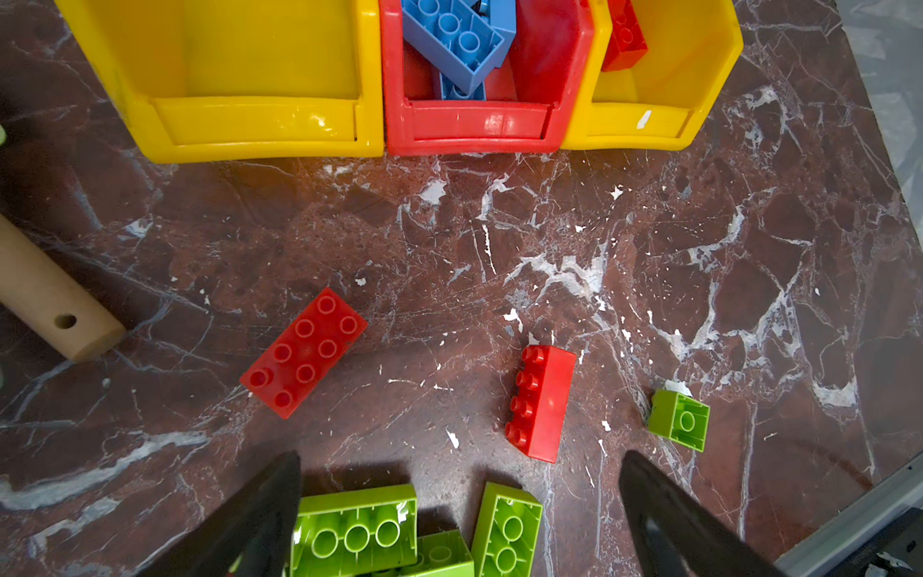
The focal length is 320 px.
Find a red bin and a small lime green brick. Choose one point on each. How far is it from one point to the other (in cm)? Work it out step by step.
Red bin: at (520, 121), depth ≈ 21.1 cm
Small lime green brick: at (678, 421), depth ≈ 23.5 cm
Difference in the image plane ≈ 22.6 cm
Depth difference = 23.5 - 21.1 = 2.4 cm
Distance = √(difference in the image plane² + depth difference²) = √(22.6² + 2.4²) = 22.7 cm
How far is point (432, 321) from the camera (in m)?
0.22
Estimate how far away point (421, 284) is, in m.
0.22
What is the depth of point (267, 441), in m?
0.19
